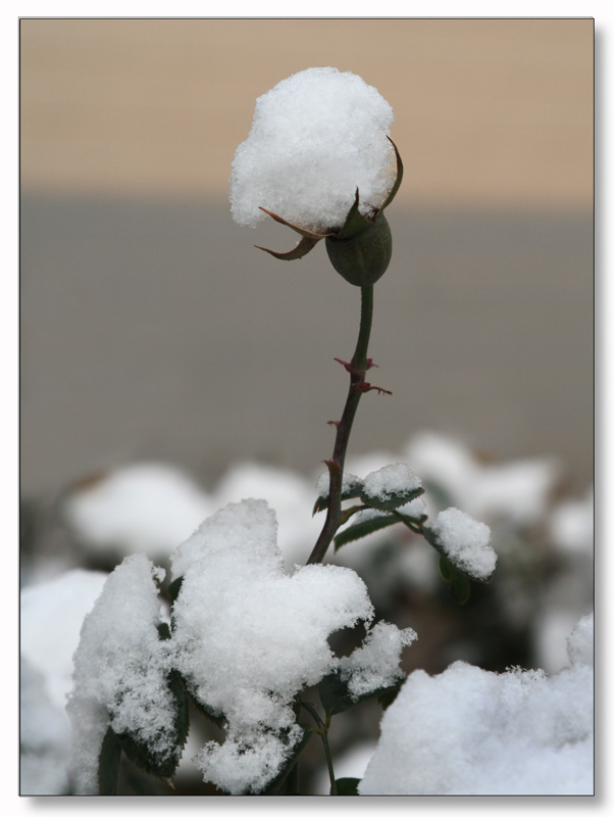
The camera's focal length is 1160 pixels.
The 3D distance between the green leaf @ (149, 750) and the point at (275, 403) comes to 14.1 centimetres.
The estimated distance from the snow on flower bud @ (322, 169) to the plant stem @ (346, 426) is 5.5 centimetres.
The range from the camera to the plant stem @ (346, 426) is 24.3 centimetres.
From the viewpoint of this photo, the snow on flower bud @ (322, 169) is 24.7 centimetres away.
distance from the point at (406, 401) to the point at (184, 679) is roughly 14.2 centimetres
For the point at (275, 403) versus the green leaf @ (149, 750), closer to the camera is the green leaf @ (149, 750).
